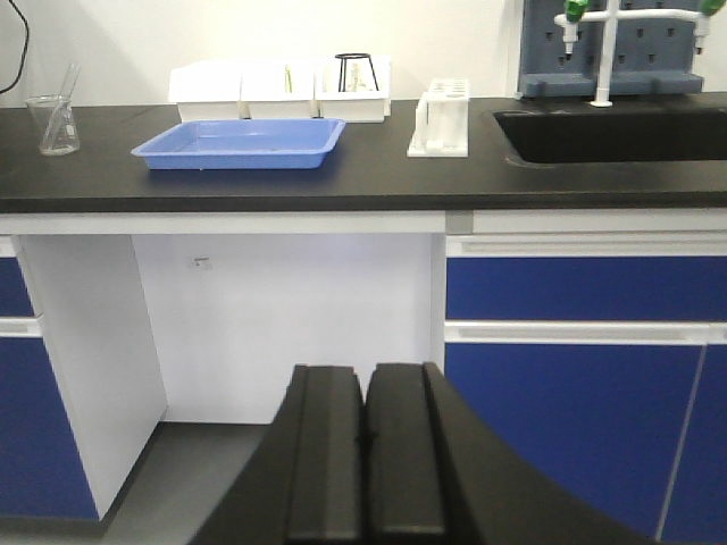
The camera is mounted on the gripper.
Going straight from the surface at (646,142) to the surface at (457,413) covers 131.3 centimetres.
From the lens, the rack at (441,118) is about 94.4 centimetres away.
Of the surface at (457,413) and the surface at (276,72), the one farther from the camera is the surface at (276,72).
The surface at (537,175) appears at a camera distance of 82.8 centimetres.
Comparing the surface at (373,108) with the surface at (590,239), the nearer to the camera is the surface at (590,239).
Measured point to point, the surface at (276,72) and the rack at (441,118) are 46.8 centimetres apart.
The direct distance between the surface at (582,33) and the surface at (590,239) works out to 74.7 centimetres.
